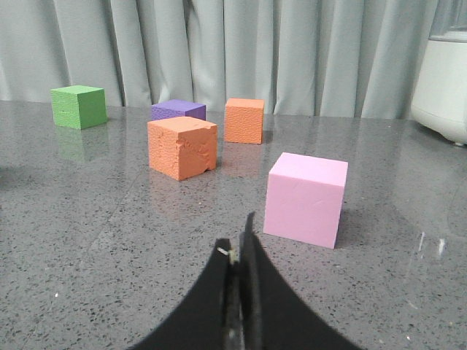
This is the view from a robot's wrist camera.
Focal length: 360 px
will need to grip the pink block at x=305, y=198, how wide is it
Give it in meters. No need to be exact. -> 0.06
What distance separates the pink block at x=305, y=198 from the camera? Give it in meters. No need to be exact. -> 0.30
